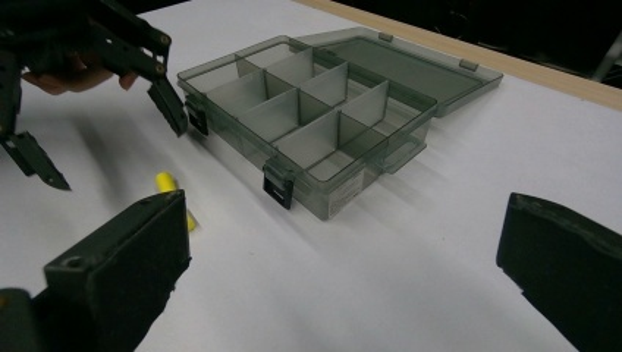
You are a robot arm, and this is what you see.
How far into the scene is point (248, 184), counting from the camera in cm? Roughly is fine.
25cm
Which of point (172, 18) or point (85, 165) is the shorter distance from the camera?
Point (85, 165)
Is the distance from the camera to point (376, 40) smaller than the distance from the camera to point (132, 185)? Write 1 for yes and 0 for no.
0
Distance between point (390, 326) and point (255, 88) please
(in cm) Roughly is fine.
23cm
